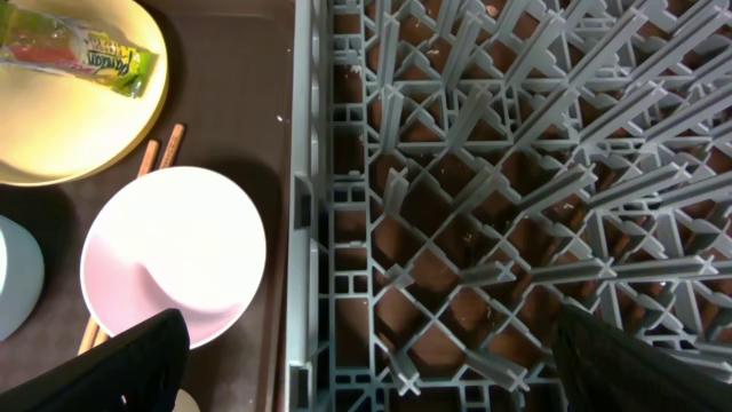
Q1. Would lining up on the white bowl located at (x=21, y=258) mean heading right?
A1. No.

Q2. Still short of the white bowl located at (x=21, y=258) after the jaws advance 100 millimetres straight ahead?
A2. Yes.

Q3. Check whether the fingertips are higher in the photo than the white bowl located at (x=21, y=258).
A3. No.

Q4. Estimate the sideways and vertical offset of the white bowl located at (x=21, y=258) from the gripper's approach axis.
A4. Left by 241 millimetres, then down by 70 millimetres.

